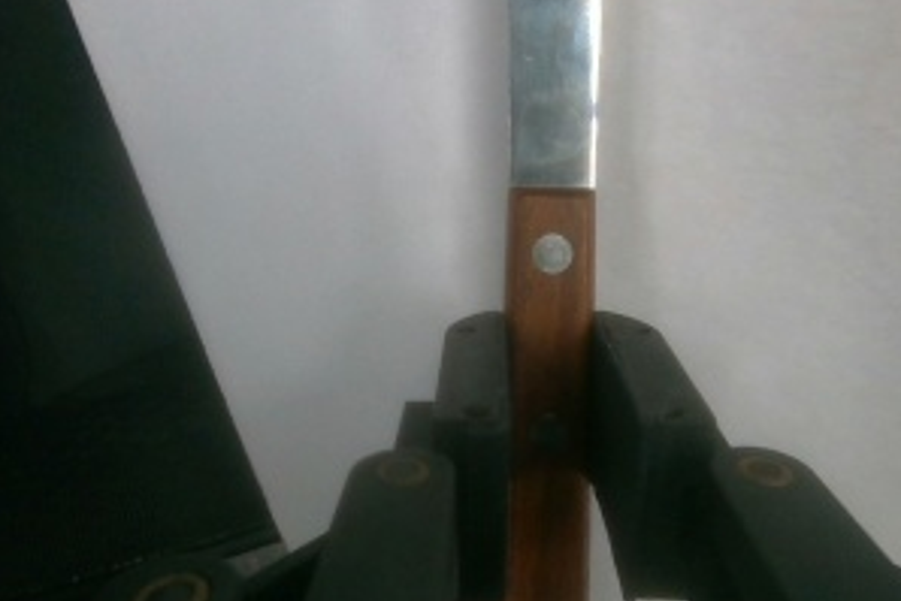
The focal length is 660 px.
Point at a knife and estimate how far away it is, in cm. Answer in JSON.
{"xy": [554, 499], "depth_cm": 8.8}
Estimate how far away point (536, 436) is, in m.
0.089
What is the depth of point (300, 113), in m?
0.122
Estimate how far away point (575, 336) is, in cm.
8.9
